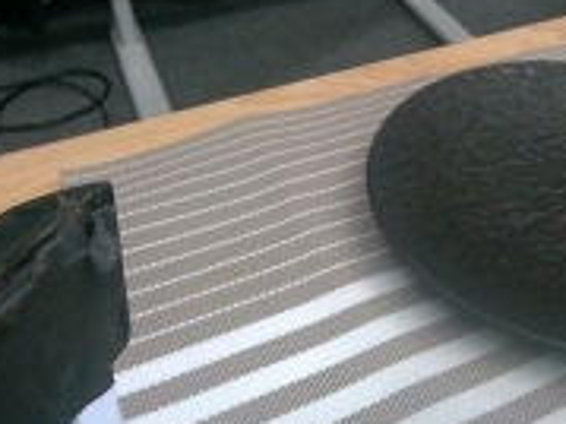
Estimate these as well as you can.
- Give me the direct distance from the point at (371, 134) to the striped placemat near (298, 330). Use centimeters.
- That's roughly 14.1 cm.
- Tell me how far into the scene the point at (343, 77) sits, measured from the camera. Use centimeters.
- That's 46.7 cm.
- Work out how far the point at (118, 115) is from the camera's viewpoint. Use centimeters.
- 155.5 cm from the camera.
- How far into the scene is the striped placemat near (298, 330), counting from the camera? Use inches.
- It's 11.3 in away.
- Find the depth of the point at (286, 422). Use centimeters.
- About 25.7 cm from the camera.
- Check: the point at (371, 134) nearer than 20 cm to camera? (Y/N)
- N.
